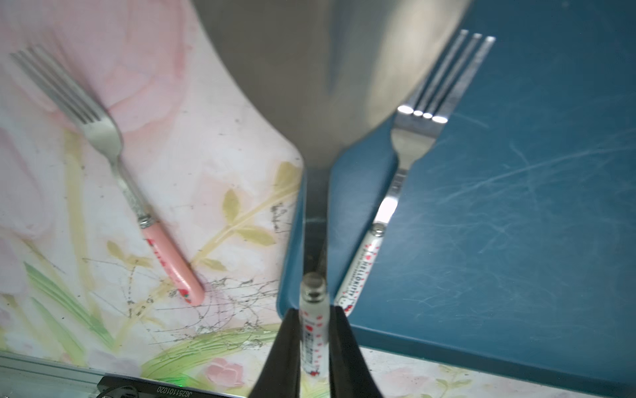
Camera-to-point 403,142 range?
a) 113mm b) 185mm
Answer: a
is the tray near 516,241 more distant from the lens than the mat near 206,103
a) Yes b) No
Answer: a
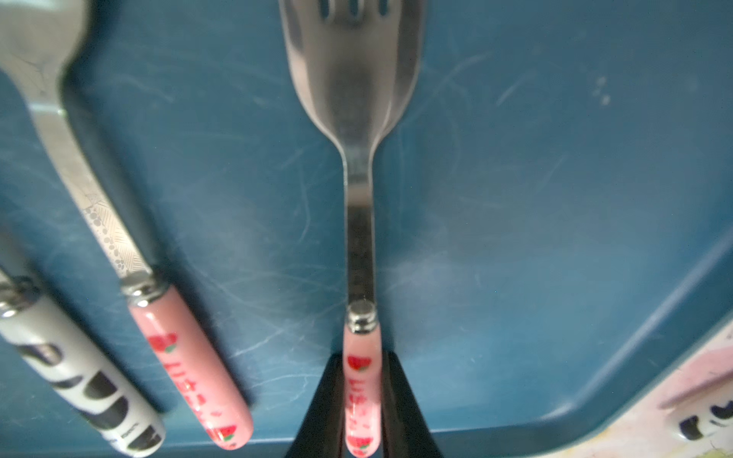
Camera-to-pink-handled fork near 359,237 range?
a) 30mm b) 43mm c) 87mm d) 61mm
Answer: d
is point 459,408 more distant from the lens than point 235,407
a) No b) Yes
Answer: b
